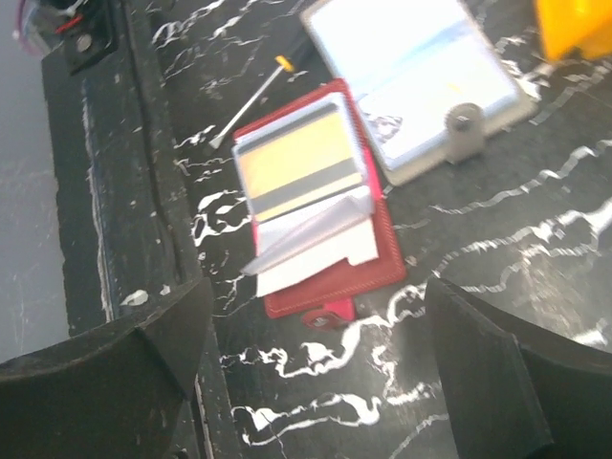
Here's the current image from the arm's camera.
the surface at column 145, row 285 distance from lens: 37 cm
depth to the surface at column 422, row 377: 25 cm
far object the surface at column 207, row 162 vs the surface at column 312, row 388: the surface at column 207, row 162
